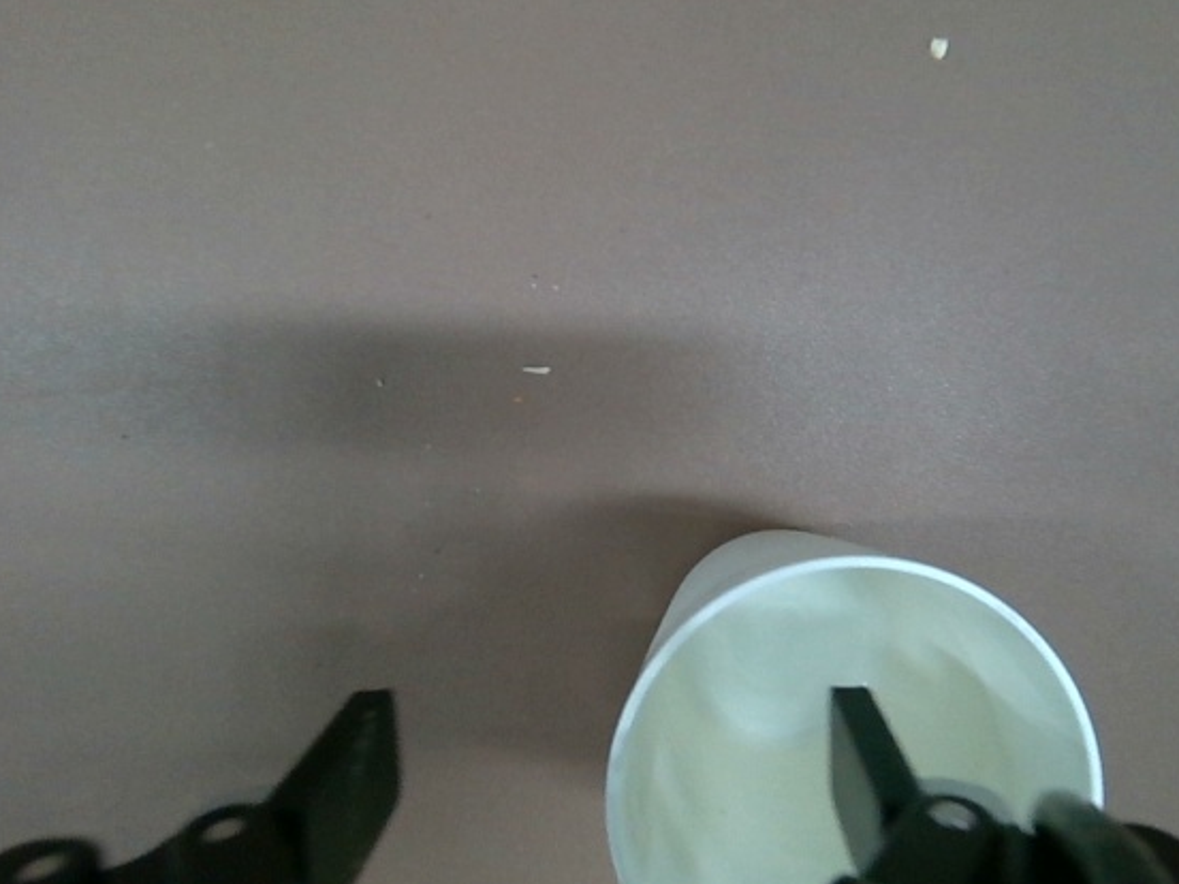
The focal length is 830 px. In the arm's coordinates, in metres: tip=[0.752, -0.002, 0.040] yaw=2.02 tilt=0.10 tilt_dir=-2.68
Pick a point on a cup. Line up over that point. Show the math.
Cup: at (940, 639)
Where the gripper would land: (611, 707)
Offset right in the image ≈ 0.074 m
Offset up in the image ≈ 0.006 m
Image right, in the arm's axes = (cos(yaw), sin(yaw)) = (cos(2.02), sin(2.02)) = (-0.434, 0.901)
Image up, in the arm's axes = (-sin(yaw), cos(yaw)) = (-0.901, -0.434)
Move = offset right * image right + offset up * image up = 0.074 * (-0.434, 0.901) + 0.006 * (-0.901, -0.434) = (-0.038, 0.064) m
New position = tip + move = (0.752, -0.002) + (-0.038, 0.064) = (0.714, 0.062) m
Distance to move = sqrt((-0.038)^2 + 0.064^2) = 0.074 m
Lined up before moving (within 0.02 m)? 0.074 >= 0.02, so no
